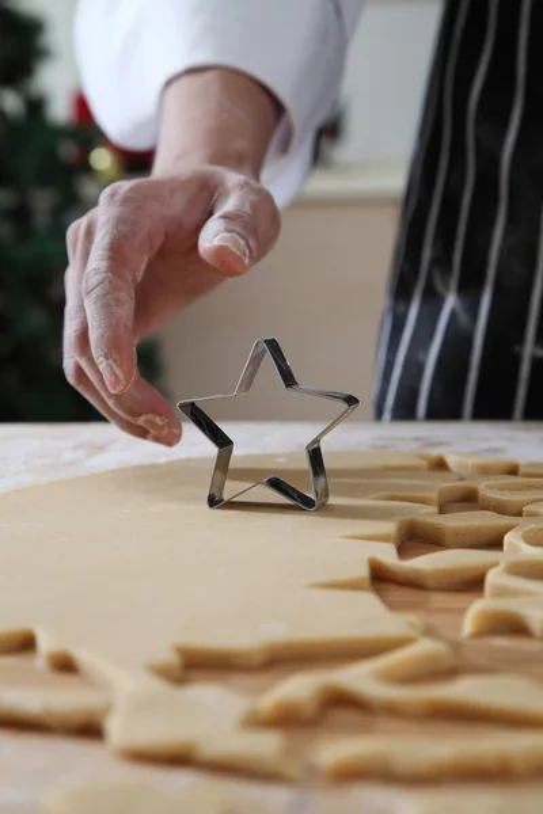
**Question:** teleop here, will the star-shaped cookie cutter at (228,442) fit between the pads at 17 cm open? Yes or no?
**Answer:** yes

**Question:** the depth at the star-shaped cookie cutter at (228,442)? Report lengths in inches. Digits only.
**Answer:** 25.2

